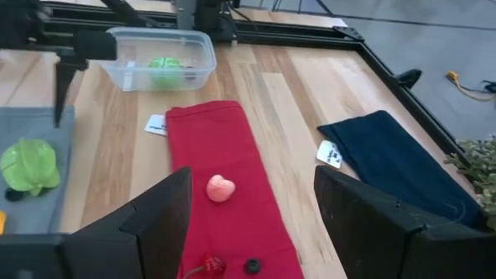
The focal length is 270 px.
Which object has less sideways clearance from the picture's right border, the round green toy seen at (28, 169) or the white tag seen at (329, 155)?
the white tag
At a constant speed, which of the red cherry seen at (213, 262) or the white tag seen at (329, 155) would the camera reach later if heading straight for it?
the white tag
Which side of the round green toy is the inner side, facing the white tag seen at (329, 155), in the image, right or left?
right
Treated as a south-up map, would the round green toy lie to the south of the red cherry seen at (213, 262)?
yes
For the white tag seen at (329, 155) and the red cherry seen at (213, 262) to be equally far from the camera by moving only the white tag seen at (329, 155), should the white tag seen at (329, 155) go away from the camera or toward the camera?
toward the camera
